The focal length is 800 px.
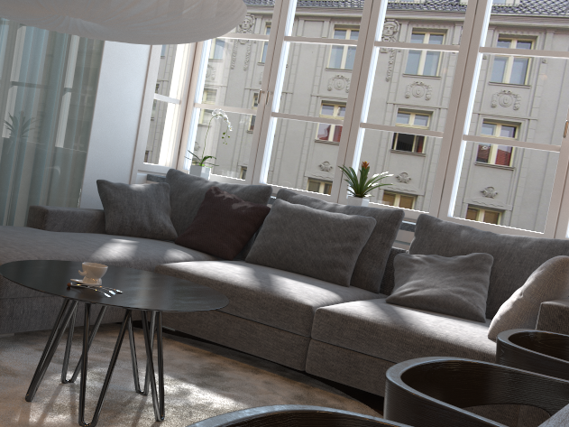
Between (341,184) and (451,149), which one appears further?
(341,184)

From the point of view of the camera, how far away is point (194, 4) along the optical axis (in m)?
3.02

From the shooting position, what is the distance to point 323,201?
4.74m

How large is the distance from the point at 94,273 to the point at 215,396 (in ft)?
2.83

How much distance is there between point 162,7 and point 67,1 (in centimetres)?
35

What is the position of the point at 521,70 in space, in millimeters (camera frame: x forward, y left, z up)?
(58519, -16971, 10216)

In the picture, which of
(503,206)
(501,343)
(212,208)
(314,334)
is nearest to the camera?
(501,343)

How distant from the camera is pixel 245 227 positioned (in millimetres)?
4682

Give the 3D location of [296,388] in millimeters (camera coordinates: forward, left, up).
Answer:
(3662, -53, -804)

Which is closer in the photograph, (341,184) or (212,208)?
(212,208)

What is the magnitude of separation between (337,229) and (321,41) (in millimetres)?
1615

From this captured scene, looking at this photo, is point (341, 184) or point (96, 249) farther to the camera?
point (341, 184)

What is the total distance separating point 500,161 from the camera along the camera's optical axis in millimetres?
58967

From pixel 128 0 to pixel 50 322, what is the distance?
1.52 meters

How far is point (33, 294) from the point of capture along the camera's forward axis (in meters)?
3.45

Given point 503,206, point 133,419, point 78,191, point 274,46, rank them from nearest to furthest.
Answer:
point 133,419 < point 78,191 < point 274,46 < point 503,206

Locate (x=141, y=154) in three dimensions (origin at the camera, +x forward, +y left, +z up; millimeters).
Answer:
(5620, 1019, 416)

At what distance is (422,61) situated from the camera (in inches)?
2457

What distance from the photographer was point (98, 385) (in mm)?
3164

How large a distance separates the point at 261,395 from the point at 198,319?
2.17 ft

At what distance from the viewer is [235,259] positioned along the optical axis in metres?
4.86

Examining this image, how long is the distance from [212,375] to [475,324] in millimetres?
1220

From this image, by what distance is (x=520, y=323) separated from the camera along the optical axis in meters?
3.38
